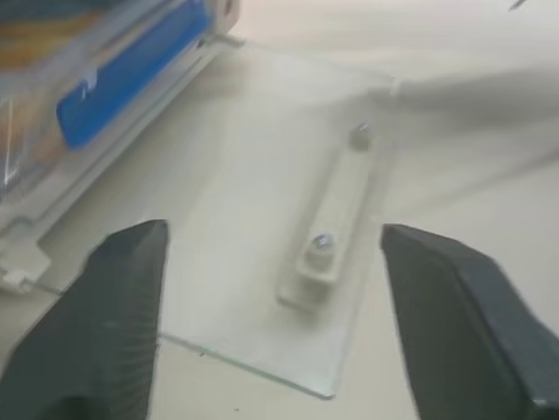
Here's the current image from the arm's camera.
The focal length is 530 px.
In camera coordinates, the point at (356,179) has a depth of 29.3 centimetres.
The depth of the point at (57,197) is 20.8 centimetres.
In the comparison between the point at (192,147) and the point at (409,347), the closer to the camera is the point at (409,347).
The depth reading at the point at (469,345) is 6.9 centimetres.
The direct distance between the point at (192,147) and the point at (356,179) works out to 9.3 centimetres.
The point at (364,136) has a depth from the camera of 32.4 centimetres.
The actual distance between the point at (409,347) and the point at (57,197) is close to 16.5 centimetres.
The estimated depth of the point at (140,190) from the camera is 26.9 centimetres.
